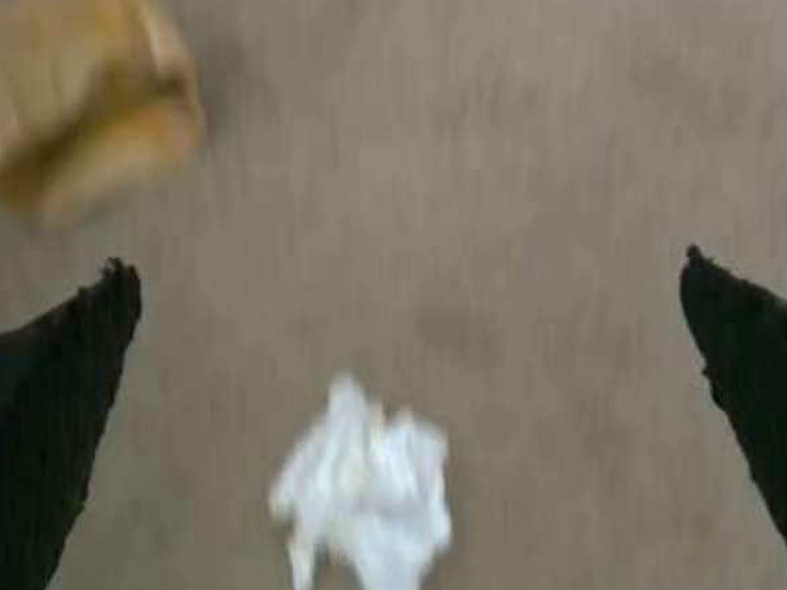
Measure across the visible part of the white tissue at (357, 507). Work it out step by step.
True size: about 11.5 cm
Endpoints: (282, 463), (440, 556)
Size in the image = sqrt((440 - 282)^2 + (556 - 463)^2) = 183 px
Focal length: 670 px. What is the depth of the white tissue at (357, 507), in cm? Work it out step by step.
Depth = focal length * true size / size in the image = 670 * 11.5 / 183 = 42.1 cm
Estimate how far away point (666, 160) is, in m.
0.530
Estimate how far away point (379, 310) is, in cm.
49.8
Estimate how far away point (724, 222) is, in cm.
50.9
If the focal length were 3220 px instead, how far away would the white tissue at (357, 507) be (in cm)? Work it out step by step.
Depth = focal length * true size / size in the image = 3220 * 11.5 / 183 = 202.3 cm
